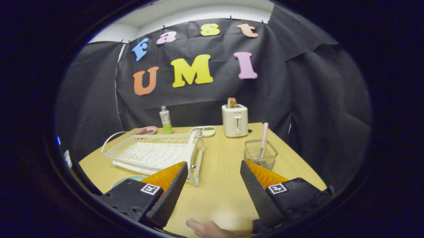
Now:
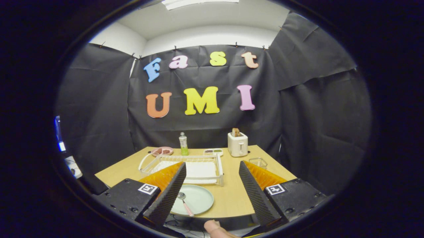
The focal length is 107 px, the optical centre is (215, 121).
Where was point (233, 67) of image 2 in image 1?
[228, 37]
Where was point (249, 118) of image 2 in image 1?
[251, 90]
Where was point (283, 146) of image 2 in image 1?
[294, 127]
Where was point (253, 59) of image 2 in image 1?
[252, 30]
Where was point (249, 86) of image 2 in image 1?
[249, 53]
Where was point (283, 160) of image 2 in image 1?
[294, 145]
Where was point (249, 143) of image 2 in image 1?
[250, 119]
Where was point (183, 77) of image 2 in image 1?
[170, 50]
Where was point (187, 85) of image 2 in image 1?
[174, 56]
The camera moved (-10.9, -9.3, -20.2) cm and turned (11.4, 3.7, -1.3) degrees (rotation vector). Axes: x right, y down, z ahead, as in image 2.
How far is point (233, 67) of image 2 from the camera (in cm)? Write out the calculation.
Same point in image 1: (228, 37)
Lens distortion: too large to triangulate
Estimated depth ≈ 105.5 cm
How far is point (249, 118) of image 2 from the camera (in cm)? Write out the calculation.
Same point in image 1: (251, 90)
Lens distortion: too large to triangulate
Estimated depth ≈ 108.8 cm
